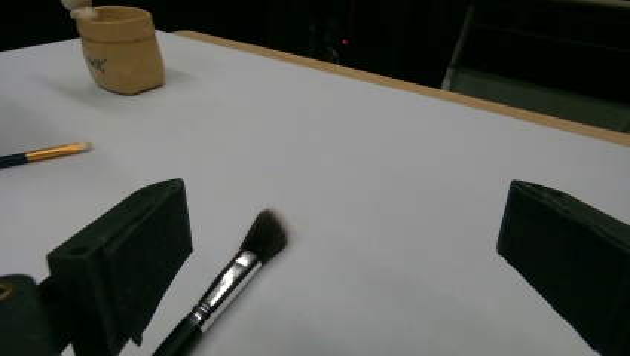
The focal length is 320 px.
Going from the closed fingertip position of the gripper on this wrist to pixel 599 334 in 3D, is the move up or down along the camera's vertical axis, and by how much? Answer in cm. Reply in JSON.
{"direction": "down", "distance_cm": 2.3}

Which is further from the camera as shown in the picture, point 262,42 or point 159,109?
point 262,42

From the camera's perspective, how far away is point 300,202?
23.1cm

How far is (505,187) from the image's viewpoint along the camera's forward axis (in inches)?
10.18

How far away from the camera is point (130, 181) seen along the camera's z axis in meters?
0.240

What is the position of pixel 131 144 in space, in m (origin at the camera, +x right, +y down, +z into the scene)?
(-0.159, -0.030, 0.280)

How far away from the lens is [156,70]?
36.7cm

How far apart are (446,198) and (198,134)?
22.3cm

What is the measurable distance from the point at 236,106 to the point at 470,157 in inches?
9.55

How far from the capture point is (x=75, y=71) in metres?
0.404

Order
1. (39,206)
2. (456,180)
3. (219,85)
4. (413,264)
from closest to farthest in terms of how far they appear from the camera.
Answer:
(413,264) → (39,206) → (456,180) → (219,85)

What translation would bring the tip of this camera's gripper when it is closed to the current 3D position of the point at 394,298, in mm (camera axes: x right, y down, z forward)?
(34, 56, 60)

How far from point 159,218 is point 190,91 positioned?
342mm

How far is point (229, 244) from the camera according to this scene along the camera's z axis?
19.7 cm

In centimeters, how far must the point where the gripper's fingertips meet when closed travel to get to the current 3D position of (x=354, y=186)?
13.9

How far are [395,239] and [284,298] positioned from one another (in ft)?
0.268

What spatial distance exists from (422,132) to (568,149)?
0.466 feet

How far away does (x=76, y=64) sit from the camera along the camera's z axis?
16.80 inches

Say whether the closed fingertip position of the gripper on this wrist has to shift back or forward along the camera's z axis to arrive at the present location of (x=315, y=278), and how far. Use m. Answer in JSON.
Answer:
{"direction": "forward", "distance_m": 0.068}

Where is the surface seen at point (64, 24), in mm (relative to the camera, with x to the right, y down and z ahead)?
(-736, -458, 946)

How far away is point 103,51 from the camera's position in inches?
13.01

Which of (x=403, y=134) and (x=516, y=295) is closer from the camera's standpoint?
(x=516, y=295)

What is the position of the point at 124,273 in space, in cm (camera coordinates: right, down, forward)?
(-3.7, 1.8, 6.2)

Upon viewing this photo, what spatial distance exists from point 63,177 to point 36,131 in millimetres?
90

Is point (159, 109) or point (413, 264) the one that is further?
point (159, 109)

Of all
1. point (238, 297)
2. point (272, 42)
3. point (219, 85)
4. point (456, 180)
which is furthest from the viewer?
point (272, 42)

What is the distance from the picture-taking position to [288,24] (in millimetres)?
1471
